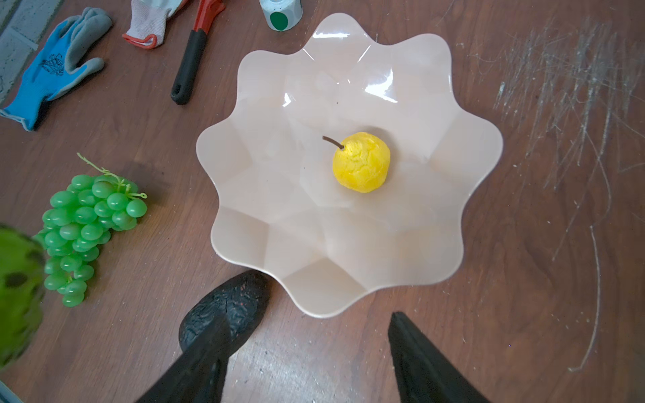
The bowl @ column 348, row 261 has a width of 23.4 centimetres.
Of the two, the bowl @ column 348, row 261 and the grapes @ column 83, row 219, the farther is the grapes.
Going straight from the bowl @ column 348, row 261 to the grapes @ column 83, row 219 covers 28.7 centimetres.
